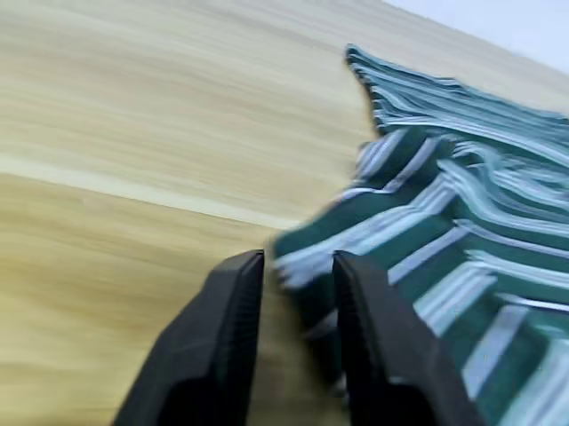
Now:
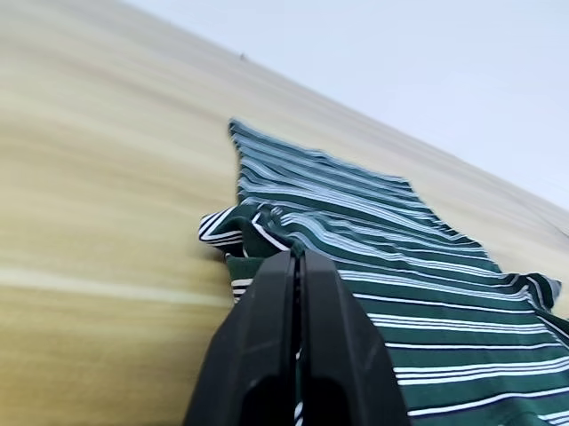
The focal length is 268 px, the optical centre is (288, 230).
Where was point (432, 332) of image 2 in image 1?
out of view
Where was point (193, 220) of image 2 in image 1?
[339, 147]
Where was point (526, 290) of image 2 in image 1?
out of view
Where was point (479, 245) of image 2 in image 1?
out of view
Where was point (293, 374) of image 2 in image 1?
on the gripper
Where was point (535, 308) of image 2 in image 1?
out of view
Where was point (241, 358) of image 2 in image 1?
on the gripper
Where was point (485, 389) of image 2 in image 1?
out of view
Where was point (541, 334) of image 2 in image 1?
out of view
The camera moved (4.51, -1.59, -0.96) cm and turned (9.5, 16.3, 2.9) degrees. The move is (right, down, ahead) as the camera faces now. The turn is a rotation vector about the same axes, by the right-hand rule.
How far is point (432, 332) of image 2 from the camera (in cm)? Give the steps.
Same point in image 1: out of view, so can't triangulate
Depth by eye ≈ 17.3 cm
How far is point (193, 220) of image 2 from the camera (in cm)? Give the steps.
Same point in image 1: (339, 147)
Lens distortion: small
With the camera's turn undone = (339, 147) rotated by (-9.5, -16.3, -2.9) degrees = (259, 194)
Shift in x = 259 - 193 = 66 px
Pixels from centre = 259 - 288 = -29 px
Depth = (focal length × move right - pixels from centre × move ahead) / shift = (268 × 4.51 - (-29) × (-0.96)) / 66 = (1208.68 - 27.84) / 66 = 1180.84 / 66 = 17.9 cm
